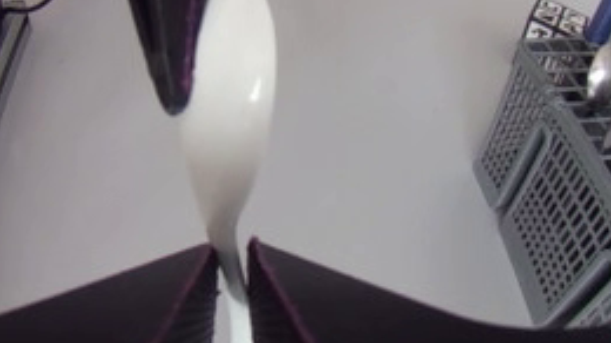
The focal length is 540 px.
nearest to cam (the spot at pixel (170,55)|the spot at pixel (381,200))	spot at pixel (170,55)
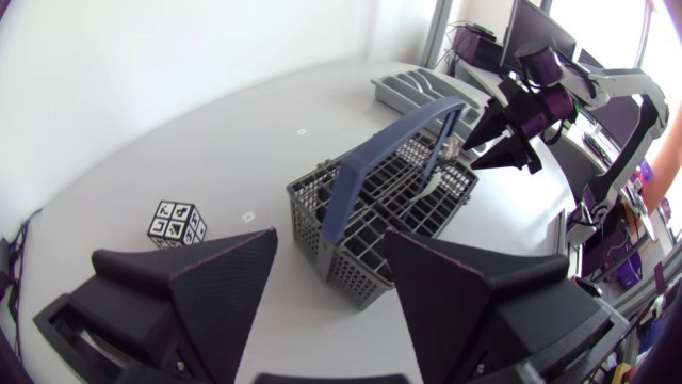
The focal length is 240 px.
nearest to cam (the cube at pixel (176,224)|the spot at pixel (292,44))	cube at pixel (176,224)
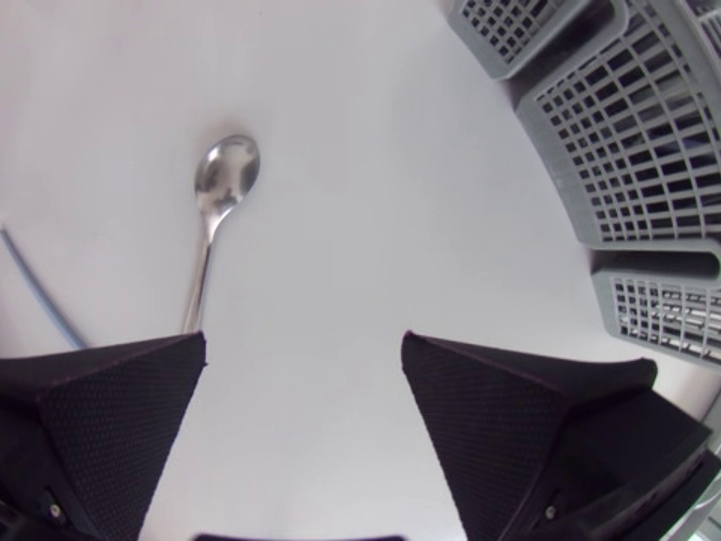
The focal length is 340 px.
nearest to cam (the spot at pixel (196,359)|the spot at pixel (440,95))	spot at pixel (196,359)
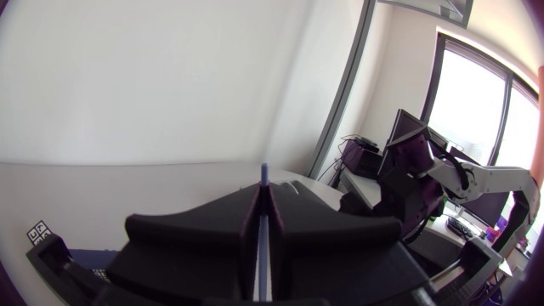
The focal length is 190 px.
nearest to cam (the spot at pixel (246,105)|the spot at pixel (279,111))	spot at pixel (246,105)
